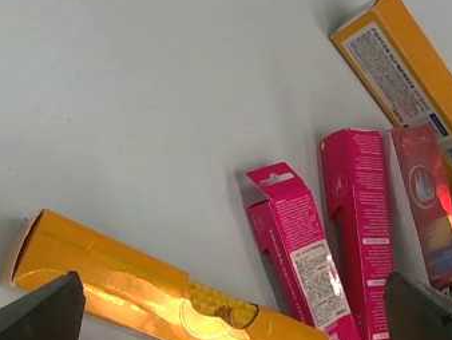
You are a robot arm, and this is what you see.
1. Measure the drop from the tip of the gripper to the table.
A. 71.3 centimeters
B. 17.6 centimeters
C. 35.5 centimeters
B
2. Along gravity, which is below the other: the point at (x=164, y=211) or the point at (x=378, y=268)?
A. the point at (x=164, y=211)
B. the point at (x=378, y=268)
A
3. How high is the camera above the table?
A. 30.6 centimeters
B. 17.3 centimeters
A
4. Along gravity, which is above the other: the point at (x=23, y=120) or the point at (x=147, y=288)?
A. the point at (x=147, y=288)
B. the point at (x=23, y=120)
A
